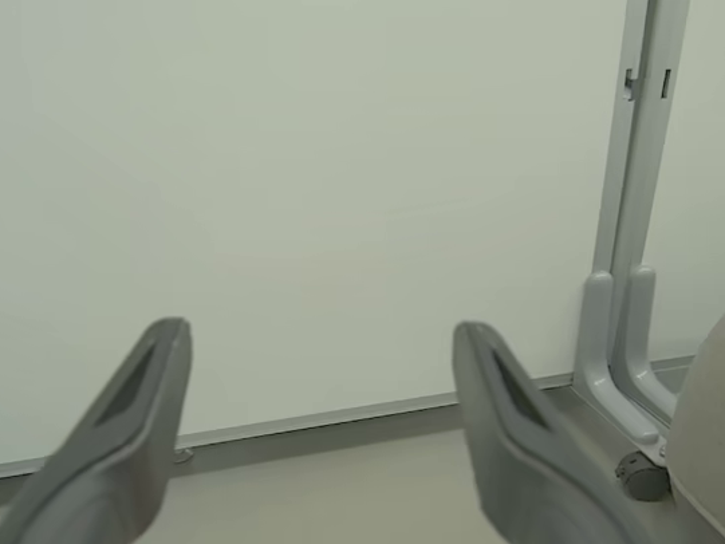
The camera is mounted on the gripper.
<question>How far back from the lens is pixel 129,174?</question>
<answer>69.5 cm</answer>
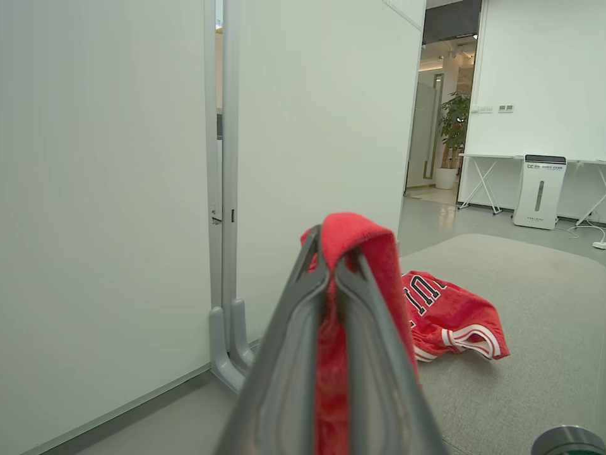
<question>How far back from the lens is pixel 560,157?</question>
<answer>279.0 cm</answer>
